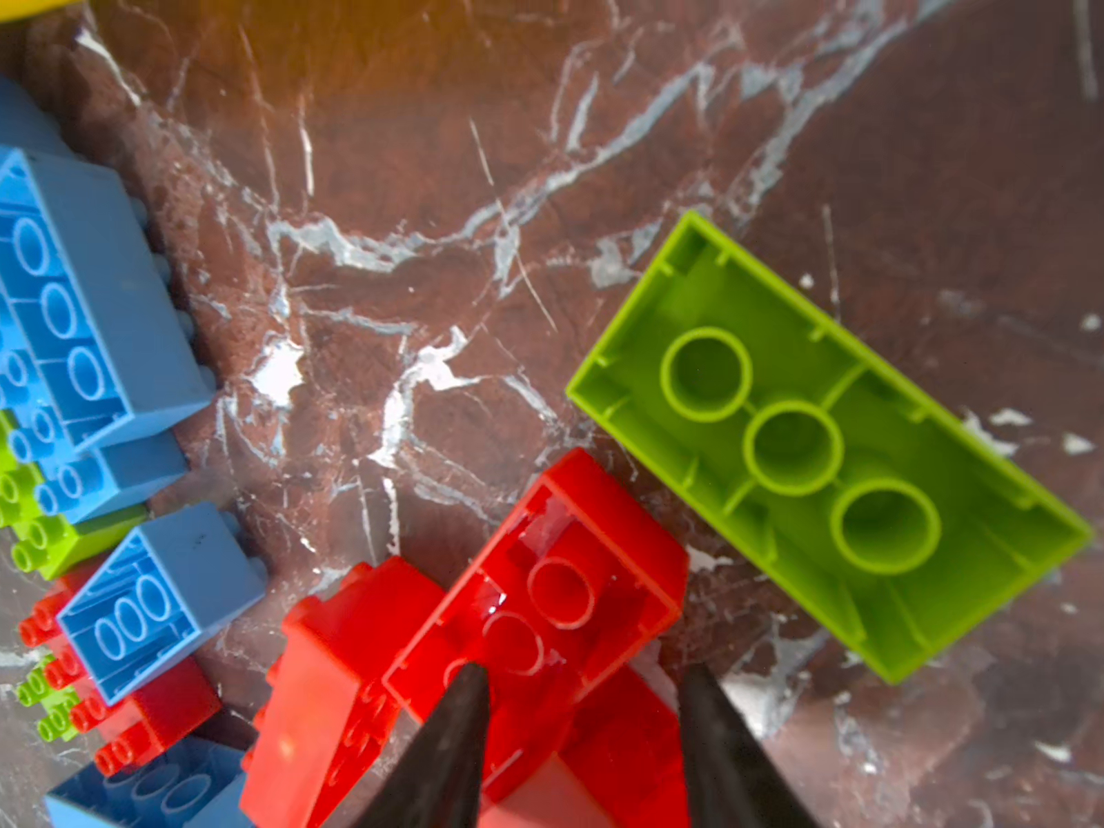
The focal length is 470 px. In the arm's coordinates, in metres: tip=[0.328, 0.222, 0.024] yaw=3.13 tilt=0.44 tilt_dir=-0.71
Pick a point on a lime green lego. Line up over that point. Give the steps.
Lime green lego: pixel (901, 530)
Spot straight below the gripper: (582, 681)
Offset right in the image ≈ 0.051 m
Offset up in the image ≈ 0.039 m
Image right, in the arm's axes = (cos(yaw), sin(yaw)) = (cos(3.13), sin(3.13)) = (-1.000, 0.012)
Image up, in the arm's axes = (-sin(yaw), cos(yaw)) = (-0.012, -1.000)
Move = offset right × image right + offset up × image up = 0.051 × (-1.000, 0.012) + 0.039 × (-0.012, -1.000) = (-0.051, -0.038) m
Goal = tip + move = (0.328, 0.222) + (-0.051, -0.038) = (0.277, 0.184) m
Distance to move = √((-0.051)² + (-0.038)²) = 0.064 m
Already lined up (within 0.02 m)? 0.064 ≥ 0.02, so no
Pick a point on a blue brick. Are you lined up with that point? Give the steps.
Blue brick: pixel (179, 579)
Spot straight below the gripper: (582, 681)
Offset right in the image ≈ -0.112 m
Offset up in the image ≈ 0.004 m
Image right, in the arm's axes = (cos(yaw), sin(yaw)) = (cos(3.13), sin(3.13)) = (-1.000, 0.012)
Image up, in the arm's axes = (-sin(yaw), cos(yaw)) = (-0.012, -1.000)
Move = offset right × image right + offset up × image up = -0.112 × (-1.000, 0.012) + 0.004 × (-0.012, -1.000) = (0.112, -0.005) m
Goal = tip + move = (0.328, 0.222) + (0.112, -0.005) = (0.440, 0.217) m
Distance to move = √(0.112² + (-0.005)²) = 0.112 m
Lined up (within 0.02 m)? 0.112 ≥ 0.02, so no
